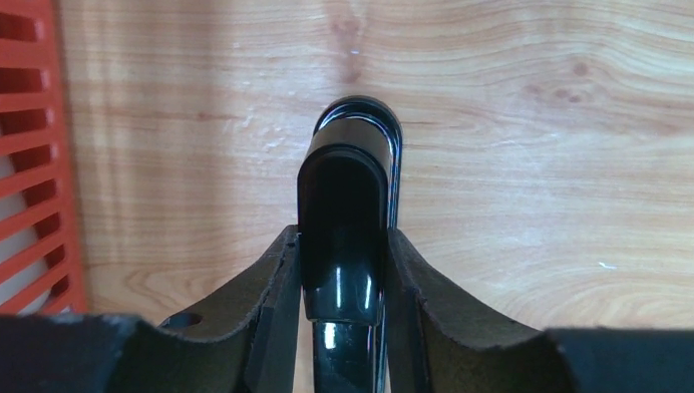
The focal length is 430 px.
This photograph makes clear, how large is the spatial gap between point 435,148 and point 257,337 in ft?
0.426

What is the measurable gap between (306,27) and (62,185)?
0.120 metres

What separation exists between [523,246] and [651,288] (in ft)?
0.195

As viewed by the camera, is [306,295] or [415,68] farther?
[415,68]

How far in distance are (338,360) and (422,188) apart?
3.08 inches

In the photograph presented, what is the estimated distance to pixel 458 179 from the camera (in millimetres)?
182

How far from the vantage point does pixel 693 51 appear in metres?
0.160

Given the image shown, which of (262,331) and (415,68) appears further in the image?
(415,68)

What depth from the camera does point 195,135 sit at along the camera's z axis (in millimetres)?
187

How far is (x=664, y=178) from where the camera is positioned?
0.174 m

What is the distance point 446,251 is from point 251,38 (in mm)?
122

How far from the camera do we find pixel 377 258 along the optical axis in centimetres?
13.4

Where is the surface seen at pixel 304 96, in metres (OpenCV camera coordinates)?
(-0.018, -0.041, 0.178)

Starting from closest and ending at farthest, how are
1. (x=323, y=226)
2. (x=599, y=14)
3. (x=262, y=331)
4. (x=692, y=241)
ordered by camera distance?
(x=262, y=331), (x=323, y=226), (x=599, y=14), (x=692, y=241)

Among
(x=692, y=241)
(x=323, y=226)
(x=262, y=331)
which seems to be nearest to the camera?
(x=262, y=331)

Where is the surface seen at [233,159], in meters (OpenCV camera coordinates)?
(-0.049, -0.016, 0.188)

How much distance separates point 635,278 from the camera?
188 millimetres

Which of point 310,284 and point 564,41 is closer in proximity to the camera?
point 310,284

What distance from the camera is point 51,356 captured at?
33mm

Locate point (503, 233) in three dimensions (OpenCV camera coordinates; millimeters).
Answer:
(68, 16, 187)

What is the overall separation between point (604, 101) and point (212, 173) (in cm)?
16.4

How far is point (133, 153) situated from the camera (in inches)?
7.55

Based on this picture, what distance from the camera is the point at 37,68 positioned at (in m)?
0.161
